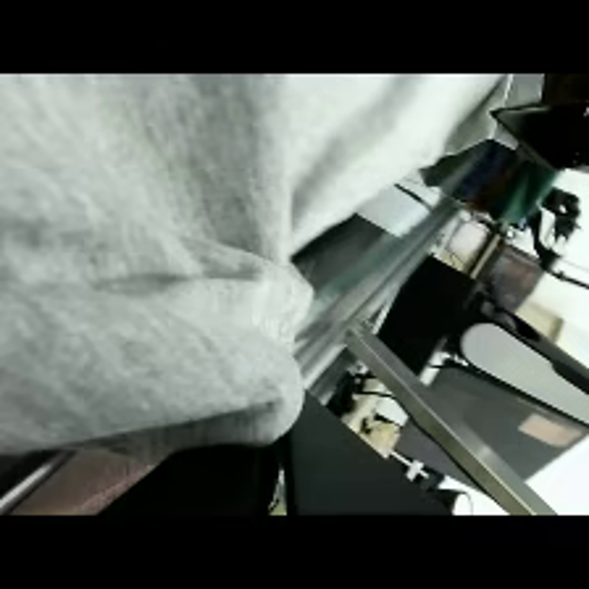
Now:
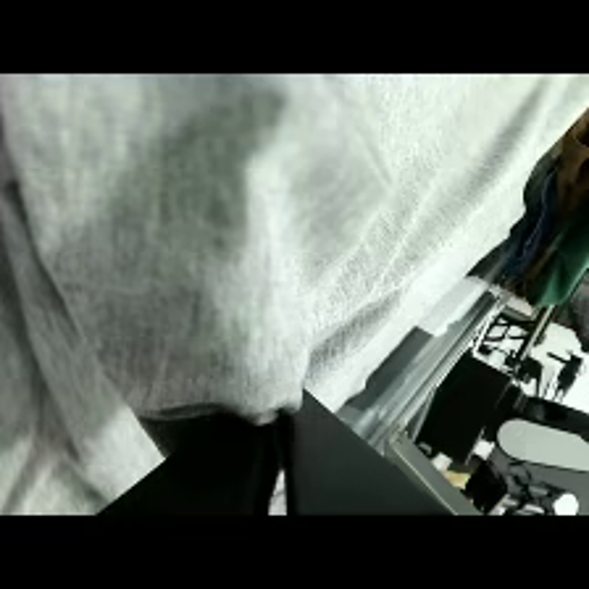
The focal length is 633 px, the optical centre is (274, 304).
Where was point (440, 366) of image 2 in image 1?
[402, 266]
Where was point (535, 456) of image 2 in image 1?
[500, 369]
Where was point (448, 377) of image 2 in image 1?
[411, 277]
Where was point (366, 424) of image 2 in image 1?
[331, 299]
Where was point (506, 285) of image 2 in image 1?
[466, 200]
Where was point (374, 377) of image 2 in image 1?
[347, 235]
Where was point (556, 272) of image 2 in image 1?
[523, 183]
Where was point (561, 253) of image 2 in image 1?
[532, 160]
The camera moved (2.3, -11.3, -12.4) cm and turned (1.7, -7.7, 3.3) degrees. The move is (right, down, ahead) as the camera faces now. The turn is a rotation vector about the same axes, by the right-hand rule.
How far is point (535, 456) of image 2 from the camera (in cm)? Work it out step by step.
In image 1: (500, 369)
Lens distortion: small
Without the rotation = (500, 369) rotated by (-1.7, 7.7, -3.3) degrees = (607, 376)
Shift in y = 376 - 456 = -80 px
Pixels from centre = 376 - 304 = 72 px
Depth = (focal length * move down - pixels from centre * move ahead) / shift = (633 * (-11.3) - 72 * (-12.4)) / (-80) = (-7152.9 - (-892.8)) / (-80) = -6260.1 / (-80) = 78.3 cm
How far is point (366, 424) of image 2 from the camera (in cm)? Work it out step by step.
In image 1: (331, 299)
Lens distortion: small
Without the rotation = (331, 299) rotated by (-1.7, 7.7, -3.3) degrees = (418, 312)
Shift in y = 312 - 424 = -112 px
Pixels from centre = 312 - 304 = 8 px
Depth = (focal length * move down - pixels from centre * move ahead) / shift = (633 * (-11.3) - 8 * (-12.4)) / (-112) = (-7152.9 - (-99.2)) / (-112) = -7053.7 / (-112) = 63.0 cm
